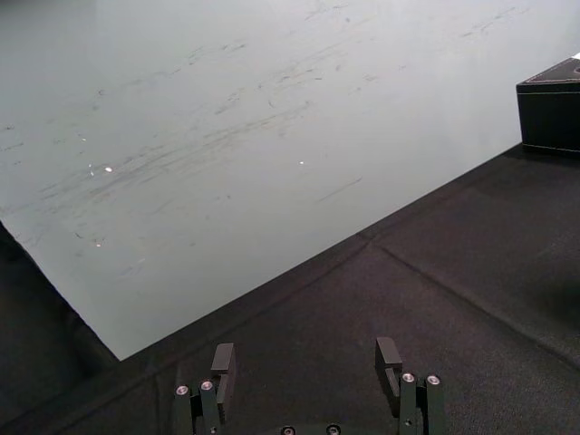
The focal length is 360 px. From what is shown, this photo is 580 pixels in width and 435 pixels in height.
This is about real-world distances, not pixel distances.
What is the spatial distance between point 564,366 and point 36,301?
69.4 centimetres

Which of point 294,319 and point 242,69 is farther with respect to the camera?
point 242,69

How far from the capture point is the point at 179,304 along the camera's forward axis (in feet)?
2.313

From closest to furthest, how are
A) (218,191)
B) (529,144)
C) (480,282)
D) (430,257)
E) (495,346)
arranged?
(495,346), (480,282), (430,257), (529,144), (218,191)

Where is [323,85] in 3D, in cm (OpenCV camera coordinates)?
(5.7, -24.4, 66.4)

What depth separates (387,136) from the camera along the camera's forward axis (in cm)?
73.6

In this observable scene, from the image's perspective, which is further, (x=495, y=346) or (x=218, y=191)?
(x=218, y=191)

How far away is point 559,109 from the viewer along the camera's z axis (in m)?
0.478

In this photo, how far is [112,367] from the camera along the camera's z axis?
548 millimetres

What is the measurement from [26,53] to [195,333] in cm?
51.5

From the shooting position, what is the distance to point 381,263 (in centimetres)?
49.4

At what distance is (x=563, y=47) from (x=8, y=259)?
118.9 cm

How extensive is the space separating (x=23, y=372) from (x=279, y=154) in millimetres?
551

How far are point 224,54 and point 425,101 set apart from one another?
16.33 inches

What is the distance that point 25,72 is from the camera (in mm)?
568

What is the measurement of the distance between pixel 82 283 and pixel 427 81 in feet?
2.523

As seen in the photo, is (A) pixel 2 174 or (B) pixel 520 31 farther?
(B) pixel 520 31

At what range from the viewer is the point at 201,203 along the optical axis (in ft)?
2.171

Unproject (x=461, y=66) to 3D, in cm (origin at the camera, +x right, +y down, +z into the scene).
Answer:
(35.1, -31.5, 74.3)

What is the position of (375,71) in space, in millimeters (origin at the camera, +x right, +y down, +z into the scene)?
(158, -281, 686)

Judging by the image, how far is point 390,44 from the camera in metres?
0.679

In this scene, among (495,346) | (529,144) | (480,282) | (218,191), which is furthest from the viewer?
(218,191)

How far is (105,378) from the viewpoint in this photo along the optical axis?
0.527 meters
